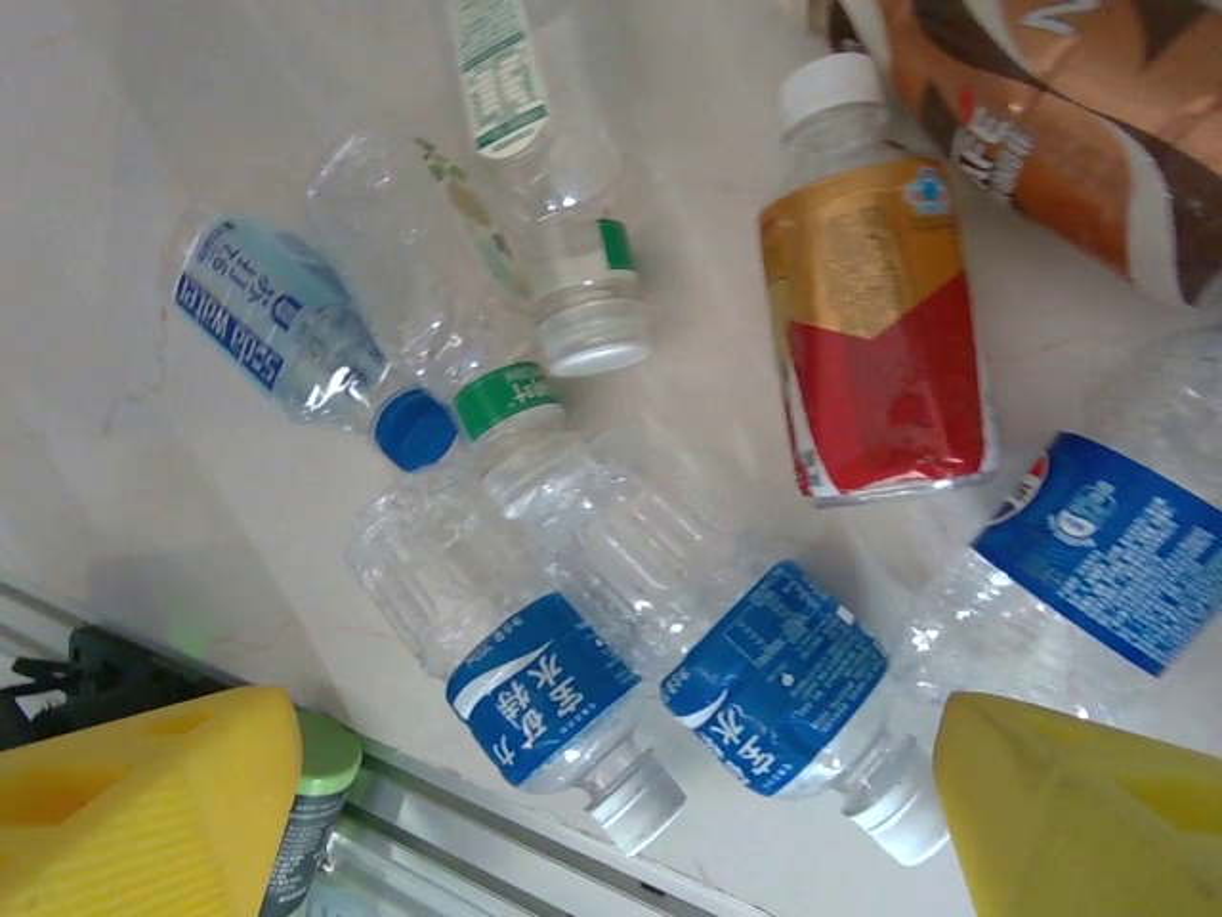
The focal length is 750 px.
If you cropped inward from the left edge of this photo, which would be cut off first, the red-and-orange bottle near (877,325) or the blue-labelled bottle near (524,698)?
Answer: The blue-labelled bottle.
Seen from the camera, does reaching the red-and-orange bottle near (877,325) from its right put the hand between the blue-labelled bottle near (524,698) and the red-and-orange bottle near (877,325)?
Answer: No.
